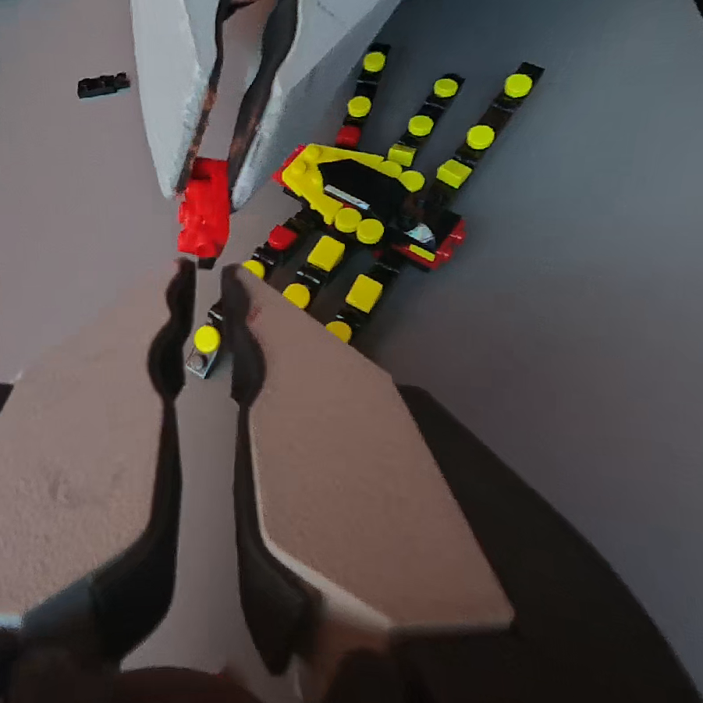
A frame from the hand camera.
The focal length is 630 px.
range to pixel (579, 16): 27.7cm
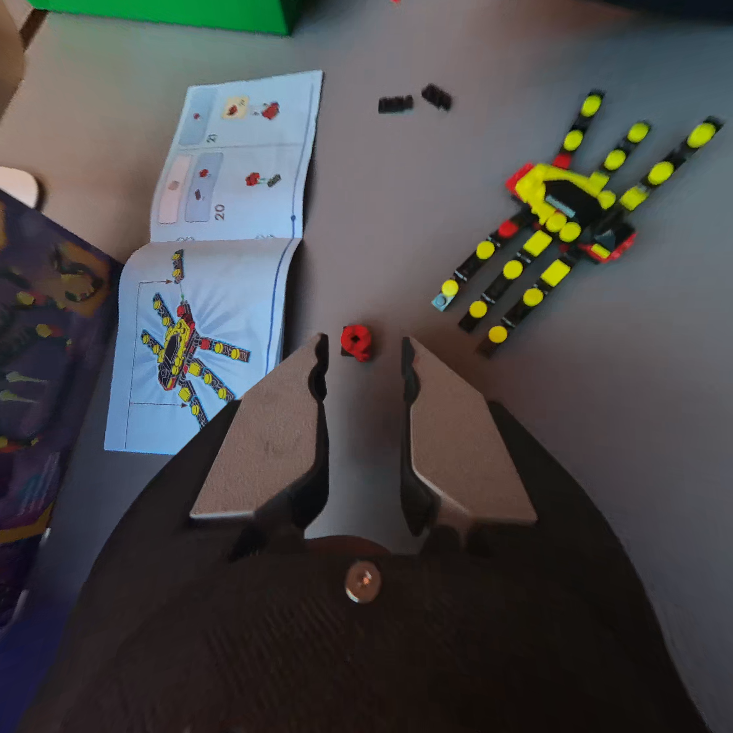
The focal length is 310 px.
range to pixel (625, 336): 15.0cm
